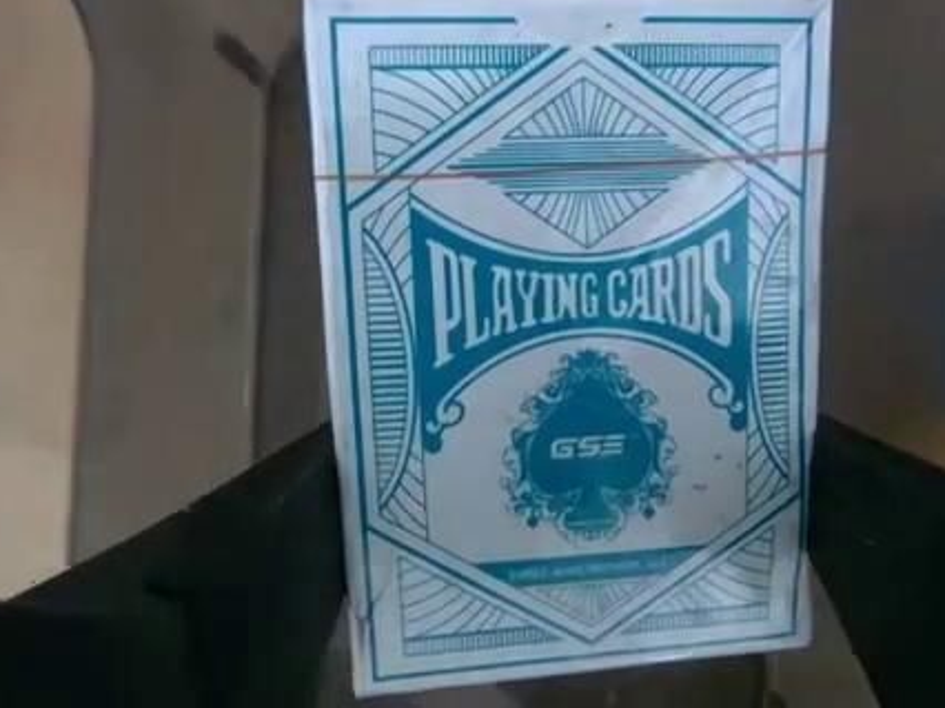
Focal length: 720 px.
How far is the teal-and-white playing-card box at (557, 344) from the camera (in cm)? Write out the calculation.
Actual span ≈ 6.1 cm
Edge pixels: (327, 344), (815, 344)
Span in pixels = 815 - 327 = 488 px
Distance = focal length * actual span / span in pixels = 720 * 6.1 / 488 = 9.0 cm
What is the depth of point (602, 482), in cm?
9.1
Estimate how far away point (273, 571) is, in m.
0.074
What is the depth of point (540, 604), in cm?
9.3
